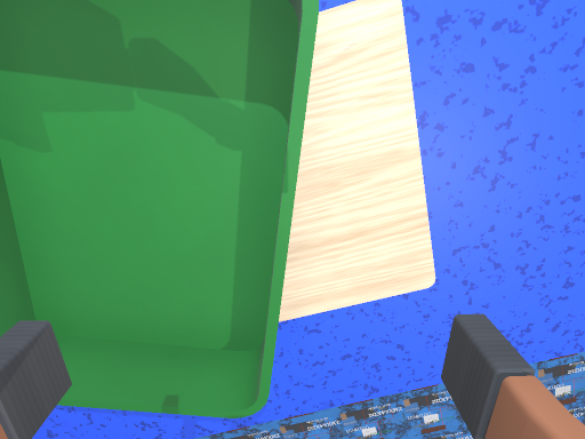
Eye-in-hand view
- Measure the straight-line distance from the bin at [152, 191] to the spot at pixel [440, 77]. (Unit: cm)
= 23.0
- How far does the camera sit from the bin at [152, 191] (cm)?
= 25.1
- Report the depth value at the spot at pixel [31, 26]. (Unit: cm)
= 20.9
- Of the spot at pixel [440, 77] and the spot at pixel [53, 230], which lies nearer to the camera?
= spot at pixel [440, 77]
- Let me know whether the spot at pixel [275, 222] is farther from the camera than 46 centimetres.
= no
